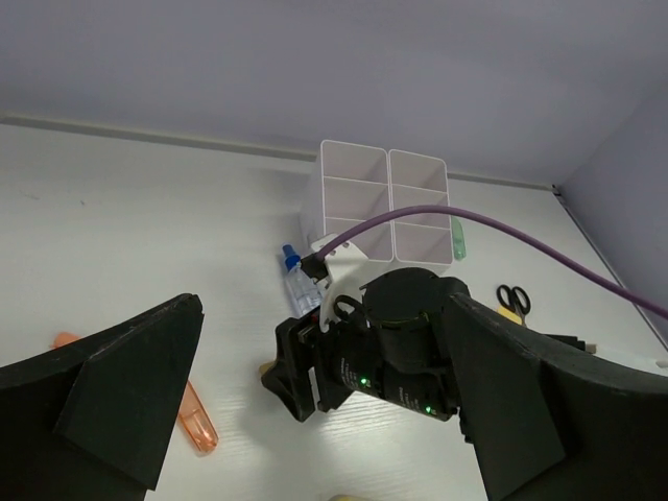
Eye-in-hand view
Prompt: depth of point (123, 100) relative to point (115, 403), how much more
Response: 508 millimeters

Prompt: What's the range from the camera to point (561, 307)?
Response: 681 millimeters

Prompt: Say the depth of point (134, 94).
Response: 598 millimeters

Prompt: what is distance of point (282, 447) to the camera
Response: 406 millimeters

